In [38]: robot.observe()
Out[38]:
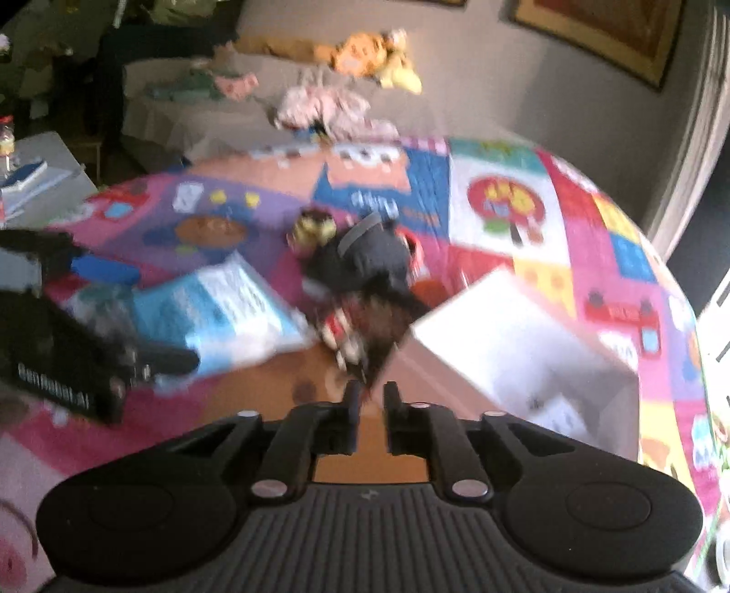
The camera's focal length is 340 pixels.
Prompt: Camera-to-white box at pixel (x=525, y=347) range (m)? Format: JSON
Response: {"answer_m": 0.314}

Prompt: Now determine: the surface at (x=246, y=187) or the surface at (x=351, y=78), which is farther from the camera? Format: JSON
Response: {"answer": "surface at (x=351, y=78)"}

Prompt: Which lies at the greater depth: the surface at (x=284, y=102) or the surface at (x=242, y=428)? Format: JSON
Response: {"answer": "surface at (x=284, y=102)"}

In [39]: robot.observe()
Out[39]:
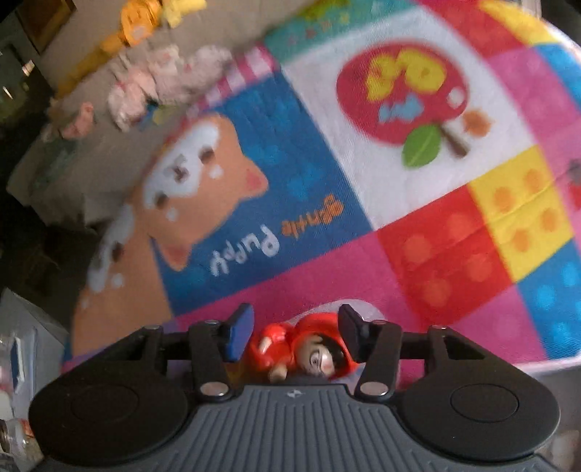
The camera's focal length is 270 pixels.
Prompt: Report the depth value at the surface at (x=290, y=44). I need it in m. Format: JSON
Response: {"answer_m": 0.246}

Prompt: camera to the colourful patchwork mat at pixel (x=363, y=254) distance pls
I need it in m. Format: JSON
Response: {"answer_m": 0.211}

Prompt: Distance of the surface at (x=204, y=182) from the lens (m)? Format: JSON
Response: {"answer_m": 0.241}

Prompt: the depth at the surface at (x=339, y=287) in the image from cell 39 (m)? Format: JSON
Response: {"answer_m": 0.211}

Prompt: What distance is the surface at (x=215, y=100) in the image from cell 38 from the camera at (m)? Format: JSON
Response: {"answer_m": 1.212}

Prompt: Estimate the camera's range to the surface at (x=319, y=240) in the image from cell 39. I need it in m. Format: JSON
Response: {"answer_m": 0.219}

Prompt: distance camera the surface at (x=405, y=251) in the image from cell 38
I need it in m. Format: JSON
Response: {"answer_m": 0.306}

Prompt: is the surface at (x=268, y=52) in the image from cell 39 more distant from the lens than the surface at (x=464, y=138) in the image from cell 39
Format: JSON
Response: {"answer": true}

